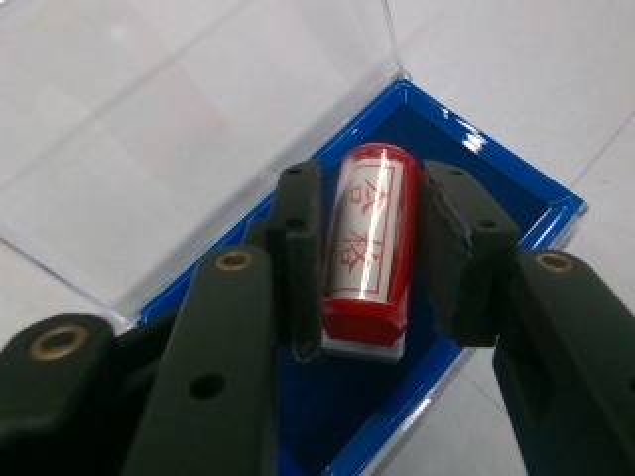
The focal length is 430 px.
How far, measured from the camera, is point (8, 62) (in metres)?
0.211

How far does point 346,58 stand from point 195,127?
2.93 inches

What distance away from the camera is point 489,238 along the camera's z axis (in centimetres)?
7.7

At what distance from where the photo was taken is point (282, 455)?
122mm

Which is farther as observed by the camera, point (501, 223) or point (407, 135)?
point (407, 135)

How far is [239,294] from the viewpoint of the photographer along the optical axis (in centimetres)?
7.0

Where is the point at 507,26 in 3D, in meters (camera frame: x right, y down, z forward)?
(0.087, -0.097, 0.192)

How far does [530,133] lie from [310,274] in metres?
0.133

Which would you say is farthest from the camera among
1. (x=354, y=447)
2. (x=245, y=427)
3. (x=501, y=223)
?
(x=354, y=447)

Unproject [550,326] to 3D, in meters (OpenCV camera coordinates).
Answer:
(0.034, 0.013, 0.061)

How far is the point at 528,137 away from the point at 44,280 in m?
0.197

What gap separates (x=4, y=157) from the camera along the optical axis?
0.188 m

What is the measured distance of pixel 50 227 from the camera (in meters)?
0.174

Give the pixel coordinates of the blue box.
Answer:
(505, 199)

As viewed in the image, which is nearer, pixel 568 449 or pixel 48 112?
pixel 568 449

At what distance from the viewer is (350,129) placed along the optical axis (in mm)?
160

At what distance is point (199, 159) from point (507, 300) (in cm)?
14.0

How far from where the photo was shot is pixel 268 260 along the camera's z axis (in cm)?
7.8
